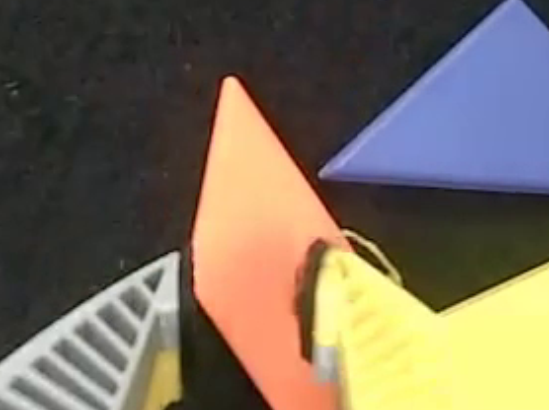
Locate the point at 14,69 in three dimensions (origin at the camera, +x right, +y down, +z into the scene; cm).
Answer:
(-4.6, -2.4, 15.7)

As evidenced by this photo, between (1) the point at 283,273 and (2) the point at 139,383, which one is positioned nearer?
(2) the point at 139,383

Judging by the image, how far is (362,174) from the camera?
0.527 ft

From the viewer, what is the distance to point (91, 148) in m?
0.157

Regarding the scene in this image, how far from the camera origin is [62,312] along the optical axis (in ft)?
0.498

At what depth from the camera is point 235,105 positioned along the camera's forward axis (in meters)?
0.161

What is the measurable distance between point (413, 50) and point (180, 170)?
50 mm

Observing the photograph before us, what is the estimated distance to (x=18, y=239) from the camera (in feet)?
0.501

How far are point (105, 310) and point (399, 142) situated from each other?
0.067 metres

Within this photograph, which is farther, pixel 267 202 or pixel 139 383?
pixel 267 202

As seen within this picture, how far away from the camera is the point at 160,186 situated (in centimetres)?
15.7

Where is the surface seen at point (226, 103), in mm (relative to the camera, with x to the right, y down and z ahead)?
(-9, -18, 161)

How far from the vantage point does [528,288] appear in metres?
0.159

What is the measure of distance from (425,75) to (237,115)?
0.115 ft

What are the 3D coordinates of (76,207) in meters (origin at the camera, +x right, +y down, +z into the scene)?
(-0.035, 0.000, 0.155)

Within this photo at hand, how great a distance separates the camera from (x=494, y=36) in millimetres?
162

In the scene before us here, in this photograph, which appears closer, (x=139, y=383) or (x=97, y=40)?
(x=139, y=383)

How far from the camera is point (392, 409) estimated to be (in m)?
0.100

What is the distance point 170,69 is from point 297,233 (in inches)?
1.48
